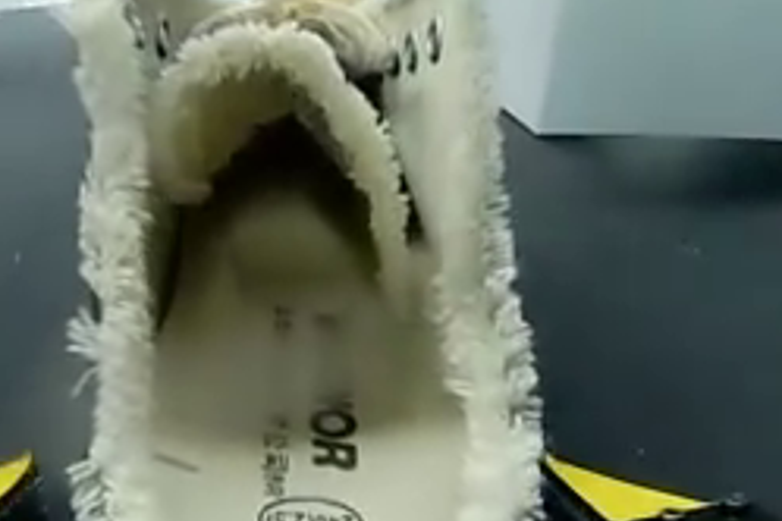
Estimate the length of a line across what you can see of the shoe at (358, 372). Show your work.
Physical span ≈ 6.7 cm
Edge pixels: (88, 374), (534, 371)
Span in pixels = √((534 - 88)² + (374 - 371)²) = 446 px
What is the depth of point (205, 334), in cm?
14.4
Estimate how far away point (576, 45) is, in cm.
30.7
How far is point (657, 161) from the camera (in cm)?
31.2
